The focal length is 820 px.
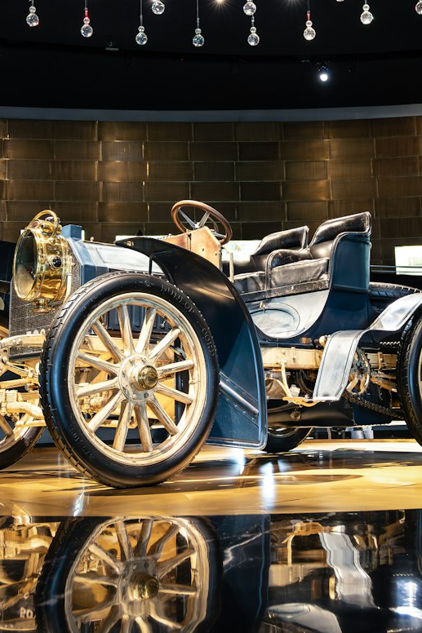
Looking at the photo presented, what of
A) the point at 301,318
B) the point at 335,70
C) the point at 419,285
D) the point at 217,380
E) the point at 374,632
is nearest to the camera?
the point at 374,632

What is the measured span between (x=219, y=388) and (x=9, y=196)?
36.4ft

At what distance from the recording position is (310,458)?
5.10m

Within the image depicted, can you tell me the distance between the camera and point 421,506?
257 cm

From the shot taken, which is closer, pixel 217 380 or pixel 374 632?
pixel 374 632

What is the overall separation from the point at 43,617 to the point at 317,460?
3675mm

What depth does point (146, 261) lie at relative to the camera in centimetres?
361

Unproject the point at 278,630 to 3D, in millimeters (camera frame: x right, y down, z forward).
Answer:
(100, 461, 1255)

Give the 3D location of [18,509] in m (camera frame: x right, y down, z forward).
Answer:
(-0.61, 0.61, 2.65)

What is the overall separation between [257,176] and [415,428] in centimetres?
1016

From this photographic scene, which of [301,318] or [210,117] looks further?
[210,117]

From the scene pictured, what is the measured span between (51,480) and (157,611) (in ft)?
7.92

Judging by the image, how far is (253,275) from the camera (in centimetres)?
495

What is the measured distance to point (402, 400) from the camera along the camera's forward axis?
175 inches

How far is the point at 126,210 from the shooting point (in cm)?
1386

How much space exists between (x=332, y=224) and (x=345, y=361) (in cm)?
92

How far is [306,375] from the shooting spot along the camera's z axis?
4893 millimetres

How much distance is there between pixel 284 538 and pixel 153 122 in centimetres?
1274

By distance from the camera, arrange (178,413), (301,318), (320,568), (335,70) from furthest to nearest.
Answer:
(335,70) > (301,318) > (178,413) > (320,568)

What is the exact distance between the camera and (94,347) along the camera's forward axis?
3884 mm

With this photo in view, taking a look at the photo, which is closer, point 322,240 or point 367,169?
point 322,240

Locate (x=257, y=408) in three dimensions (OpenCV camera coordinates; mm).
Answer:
(193, 377, 3454)

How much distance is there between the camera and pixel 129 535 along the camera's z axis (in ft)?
6.86
